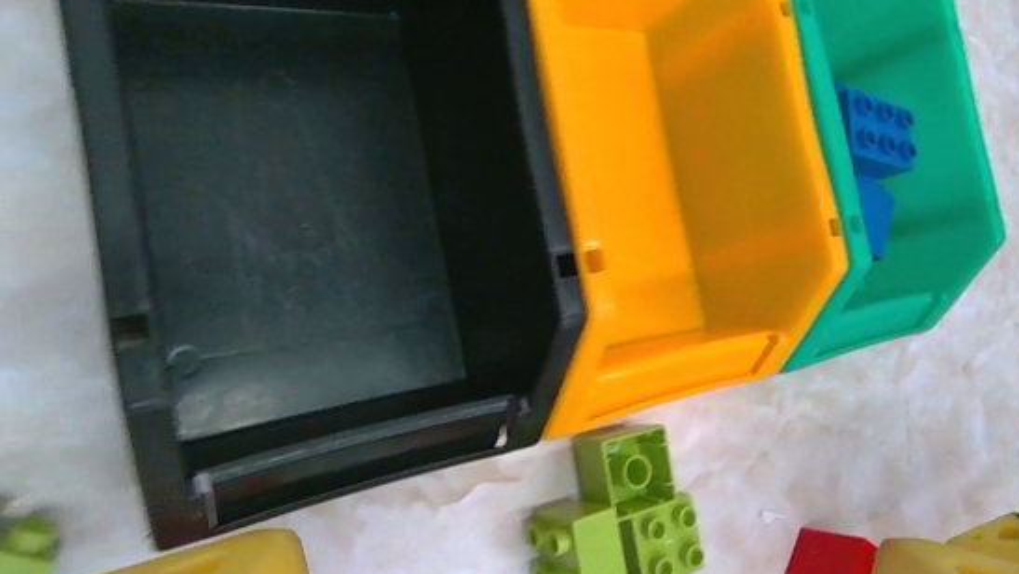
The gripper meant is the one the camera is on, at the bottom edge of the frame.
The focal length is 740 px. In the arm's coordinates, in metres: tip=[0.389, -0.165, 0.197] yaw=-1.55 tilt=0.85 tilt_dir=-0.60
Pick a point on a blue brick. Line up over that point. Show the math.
Blue brick: pixel (880, 125)
Where the gripper would land: (312, 501)
Gap right in the image ≈ 0.242 m
Gap up in the image ≈ 0.169 m
Image right, in the arm's axes = (cos(yaw), sin(yaw)) = (cos(-1.55), sin(-1.55)) = (0.021, -1.000)
Image up, in the arm's axes = (-sin(yaw), cos(yaw)) = (1.000, 0.021)
Move = gap right × image right + gap up × image up = 0.242 × (0.021, -1.000) + 0.169 × (1.000, 0.021) = (0.174, -0.238) m
Target = tip + move = (0.389, -0.165) + (0.174, -0.238) = (0.563, -0.403) m
Length of the move = √(0.174² + (-0.238)²) = 0.295 m
Lined up before the move (within 0.02 m)? 0.295 ≥ 0.02, so no
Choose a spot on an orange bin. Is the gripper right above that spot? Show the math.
Orange bin: pixel (697, 187)
Where the gripper would land: (312, 501)
Gap right in the image ≈ 0.161 m
Gap up in the image ≈ 0.134 m
Image right, in the arm's axes = (cos(yaw), sin(yaw)) = (cos(-1.55), sin(-1.55)) = (0.021, -1.000)
Image up, in the arm's axes = (-sin(yaw), cos(yaw)) = (1.000, 0.021)
Move = gap right × image right + gap up × image up = 0.161 × (0.021, -1.000) + 0.134 × (1.000, 0.021) = (0.137, -0.158) m
Target = tip + move = (0.389, -0.165) + (0.137, -0.158) = (0.526, -0.323) m
Length of the move = √(0.137² + (-0.158)²) = 0.209 m
Lined up (within 0.02 m)? 0.209 ≥ 0.02, so no
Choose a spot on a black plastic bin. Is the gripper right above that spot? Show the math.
Black plastic bin: pixel (341, 287)
Where the gripper would land: (312, 501)
Gap right in the image ≈ 0.010 m
Gap up in the image ≈ 0.072 m
Image right, in the arm's axes = (cos(yaw), sin(yaw)) = (cos(-1.55), sin(-1.55)) = (0.021, -1.000)
Image up, in the arm's axes = (-sin(yaw), cos(yaw)) = (1.000, 0.021)
Move = gap right × image right + gap up × image up = 0.010 × (0.021, -1.000) + 0.072 × (1.000, 0.021) = (0.072, -0.008) m
Target = tip + move = (0.389, -0.165) + (0.072, -0.008) = (0.461, -0.173) m
Length of the move = √(0.072² + (-0.008)²) = 0.072 m
Lined up (within 0.02 m)? 0.072 ≥ 0.02, so no
